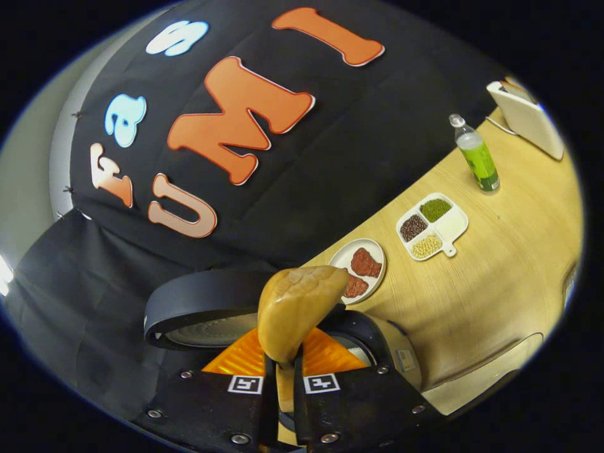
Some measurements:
**Tell me the distance from the viewpoint to the wooden spoon at (296, 309).
A: 5 inches
B: 3 inches
C: 1 inch
D: 2 inches**
B

**What's the range from the camera to the divided bean dish at (432, 225)?
A: 4 inches
B: 7 inches
C: 15 inches
D: 2 inches**
C

**Let me know the depth of point (379, 196).
A: 23 inches
B: 44 inches
C: 7 inches
D: 12 inches**
A

**From this vantage point, how far off is the meat plate at (359, 270)?
A: 13 inches
B: 20 inches
C: 8 inches**
B

